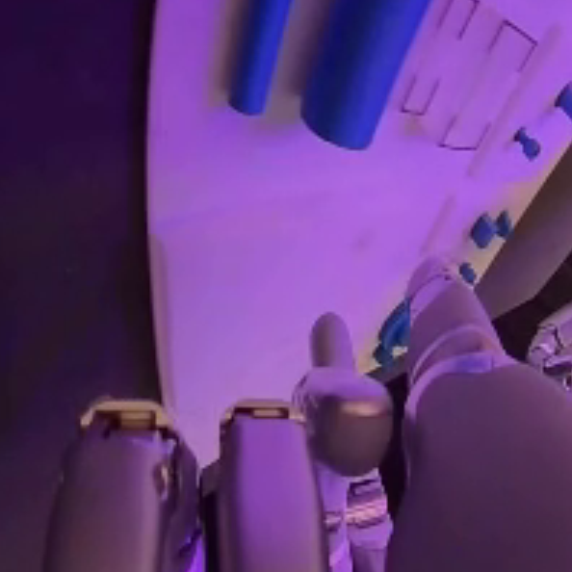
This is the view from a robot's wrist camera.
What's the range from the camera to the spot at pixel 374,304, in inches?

Roughly 13.2in from the viewpoint.

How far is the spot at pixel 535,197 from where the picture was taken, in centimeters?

38.4cm from the camera.

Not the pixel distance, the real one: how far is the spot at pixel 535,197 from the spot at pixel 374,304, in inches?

~9.1in

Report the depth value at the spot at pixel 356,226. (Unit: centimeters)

About 25.0cm.

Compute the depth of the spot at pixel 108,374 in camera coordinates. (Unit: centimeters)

Its depth is about 20.5cm.

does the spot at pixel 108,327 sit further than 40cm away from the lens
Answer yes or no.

no

